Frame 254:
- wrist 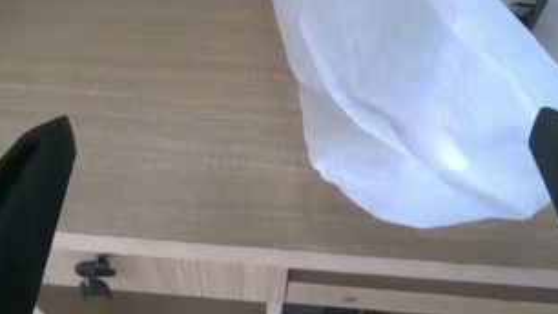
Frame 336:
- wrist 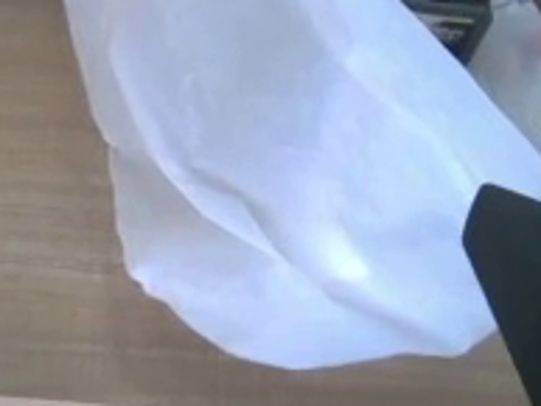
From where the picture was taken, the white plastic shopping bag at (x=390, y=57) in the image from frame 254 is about 14 inches away.
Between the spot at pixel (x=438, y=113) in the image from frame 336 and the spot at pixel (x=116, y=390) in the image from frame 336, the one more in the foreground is the spot at pixel (x=438, y=113) in the image from frame 336.
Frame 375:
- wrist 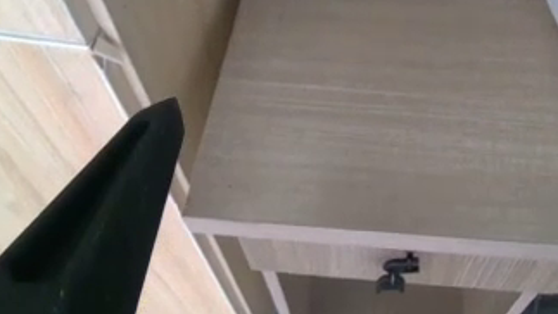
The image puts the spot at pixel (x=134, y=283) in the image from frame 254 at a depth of 19 inches.
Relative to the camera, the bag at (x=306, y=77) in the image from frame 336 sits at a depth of 14 inches.
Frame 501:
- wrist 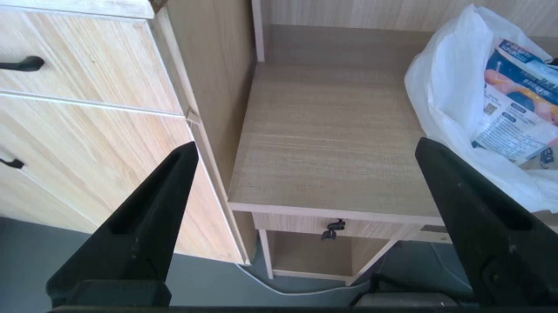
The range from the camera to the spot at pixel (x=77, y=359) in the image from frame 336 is 15 inches.
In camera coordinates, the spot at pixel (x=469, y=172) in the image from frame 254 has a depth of 14 inches.
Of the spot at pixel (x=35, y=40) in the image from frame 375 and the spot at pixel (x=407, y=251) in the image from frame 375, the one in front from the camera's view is the spot at pixel (x=35, y=40) in the image from frame 375.
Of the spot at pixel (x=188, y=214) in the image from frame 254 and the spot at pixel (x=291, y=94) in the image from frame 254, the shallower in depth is the spot at pixel (x=188, y=214) in the image from frame 254.
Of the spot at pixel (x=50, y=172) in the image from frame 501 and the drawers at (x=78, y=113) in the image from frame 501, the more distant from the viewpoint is the spot at pixel (x=50, y=172) in the image from frame 501.
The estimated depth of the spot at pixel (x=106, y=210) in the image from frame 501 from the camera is 27 inches.
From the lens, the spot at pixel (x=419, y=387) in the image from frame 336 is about 17 inches away.
